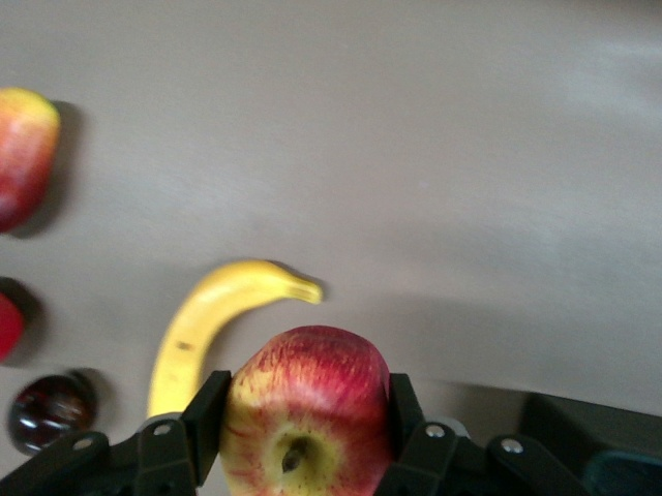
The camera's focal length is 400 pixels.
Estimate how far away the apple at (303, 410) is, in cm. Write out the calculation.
True span ~ 5.5 cm
Edge pixels: (226, 410), (388, 410)
Apparent span = 388 - 226 = 162 px
Depth = focal length * true span / apparent span = 400 * 5.5 / 162 = 13.6 cm
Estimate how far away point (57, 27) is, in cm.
32.5
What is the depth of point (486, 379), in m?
0.339
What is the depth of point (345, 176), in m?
0.328
